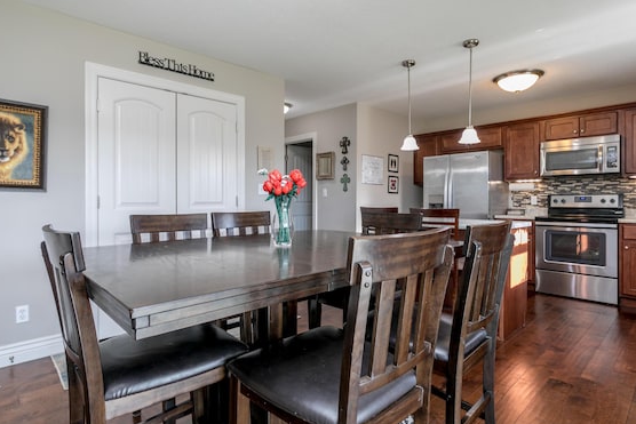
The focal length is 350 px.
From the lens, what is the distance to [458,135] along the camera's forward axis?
16.5ft

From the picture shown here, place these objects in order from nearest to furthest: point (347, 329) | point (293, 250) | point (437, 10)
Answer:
1. point (347, 329)
2. point (293, 250)
3. point (437, 10)

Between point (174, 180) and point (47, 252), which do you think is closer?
point (47, 252)

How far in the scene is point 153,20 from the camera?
8.59ft

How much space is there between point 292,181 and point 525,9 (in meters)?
2.15

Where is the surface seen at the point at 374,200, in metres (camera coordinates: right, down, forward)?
(0.80, -0.16, 4.96)

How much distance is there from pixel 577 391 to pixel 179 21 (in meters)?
3.57

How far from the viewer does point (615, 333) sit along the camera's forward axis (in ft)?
9.57

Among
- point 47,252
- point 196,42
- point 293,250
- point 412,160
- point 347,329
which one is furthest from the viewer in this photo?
point 412,160

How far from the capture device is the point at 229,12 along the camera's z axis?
2511 mm

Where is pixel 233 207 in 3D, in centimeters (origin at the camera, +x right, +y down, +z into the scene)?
(-84, -5, 353)

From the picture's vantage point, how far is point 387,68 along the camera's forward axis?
3.59 metres

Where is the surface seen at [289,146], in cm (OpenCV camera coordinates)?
(-47, -110, 592)

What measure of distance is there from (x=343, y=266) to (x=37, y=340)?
8.19 ft

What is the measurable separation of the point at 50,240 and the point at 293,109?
441 cm

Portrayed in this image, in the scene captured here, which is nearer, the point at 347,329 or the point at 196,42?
the point at 347,329

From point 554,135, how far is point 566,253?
142 cm

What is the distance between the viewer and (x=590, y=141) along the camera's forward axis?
157 inches

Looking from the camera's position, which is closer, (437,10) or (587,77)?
(437,10)

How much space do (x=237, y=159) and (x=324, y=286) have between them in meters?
2.63

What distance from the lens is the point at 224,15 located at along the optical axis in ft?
8.39

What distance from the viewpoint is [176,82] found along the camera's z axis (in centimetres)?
310

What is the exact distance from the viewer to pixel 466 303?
1182 millimetres
